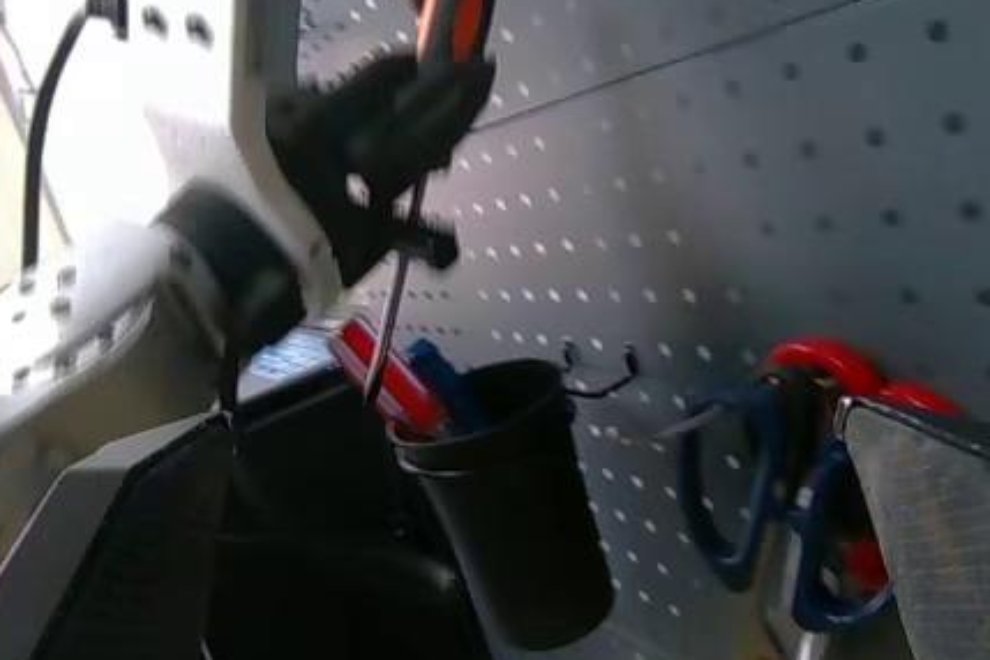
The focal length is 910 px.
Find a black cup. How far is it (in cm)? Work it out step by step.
Pixel: (513, 499)
Opposite edges: (451, 544), (581, 473)
Size in the image = √((581 − 451)² + (544 − 473)²) = 148 px
Real size ≈ 6.5 cm
Depth = focal length × real size / size in the image = 910 × 6.5 / 148 = 40.0 cm
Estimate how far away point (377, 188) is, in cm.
29.5
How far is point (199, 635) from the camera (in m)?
0.091
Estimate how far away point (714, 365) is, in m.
0.354
